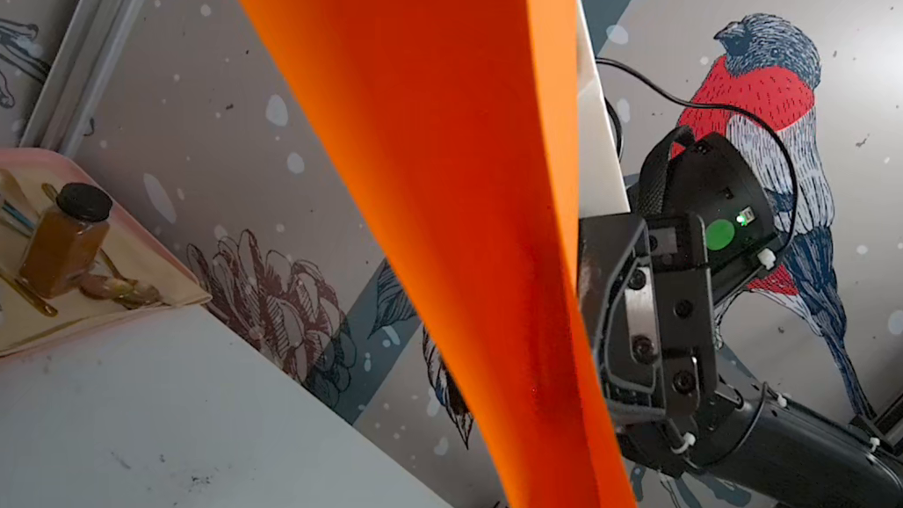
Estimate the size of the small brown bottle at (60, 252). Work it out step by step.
Actual size ≈ 11.6 cm
Opposite edges: (41, 296), (91, 185)
Apparent size = √((91 - 41)² + (296 - 185)²) = 122 px
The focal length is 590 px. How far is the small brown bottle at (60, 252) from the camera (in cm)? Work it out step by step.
Distance from the camera = focal length × actual size / apparent size = 590 × 11.6 / 122 = 56.1 cm
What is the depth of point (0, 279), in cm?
57.7
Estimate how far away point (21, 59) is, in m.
0.702
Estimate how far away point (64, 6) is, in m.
0.706
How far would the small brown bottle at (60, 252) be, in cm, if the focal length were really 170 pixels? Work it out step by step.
Distance from the camera = focal length × actual size / apparent size = 170 × 11.6 / 122 = 16.2 cm
